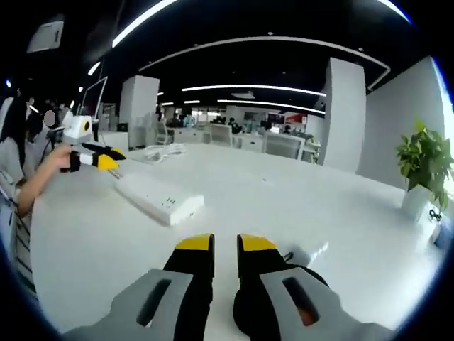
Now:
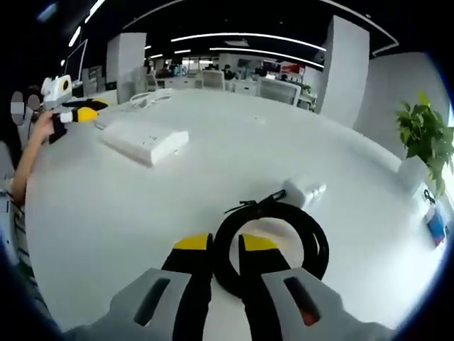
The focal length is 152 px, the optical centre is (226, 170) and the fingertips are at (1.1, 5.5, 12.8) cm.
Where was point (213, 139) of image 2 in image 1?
[225, 203]
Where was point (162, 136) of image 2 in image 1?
[180, 200]
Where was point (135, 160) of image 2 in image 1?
[151, 217]
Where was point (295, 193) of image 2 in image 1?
[301, 255]
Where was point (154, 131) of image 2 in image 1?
[170, 191]
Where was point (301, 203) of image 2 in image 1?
[306, 262]
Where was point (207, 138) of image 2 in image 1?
[220, 202]
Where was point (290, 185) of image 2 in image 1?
[297, 248]
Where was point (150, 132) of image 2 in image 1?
[168, 193]
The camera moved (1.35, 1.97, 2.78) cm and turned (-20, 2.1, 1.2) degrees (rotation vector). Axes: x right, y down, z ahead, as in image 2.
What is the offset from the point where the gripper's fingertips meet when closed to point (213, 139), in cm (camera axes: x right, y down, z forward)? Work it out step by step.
Same point in image 1: (225, 203)
Lens distortion: too large to triangulate
Depth ~ 31.4 cm
Right of the camera ~ -2.9 cm
Down from the camera ~ -6.6 cm
Offset = (right, down, depth) - fingertips = (-2.9, -6.6, 31.4) - (1.1, 5.5, 12.8) = (-4.0, -12.1, 18.6) cm
Between the fingers? no
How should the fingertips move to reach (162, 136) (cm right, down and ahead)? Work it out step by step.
Same point in image 1: (180, 200)
Lens distortion: too large to triangulate
Depth ~ 22.7 cm
Right of the camera ~ -10.4 cm
Down from the camera ~ -5.7 cm
Offset = (right, down, depth) - fingertips = (-10.4, -5.7, 22.7) - (1.1, 5.5, 12.8) = (-11.5, -11.2, 9.9) cm
Between the fingers? no
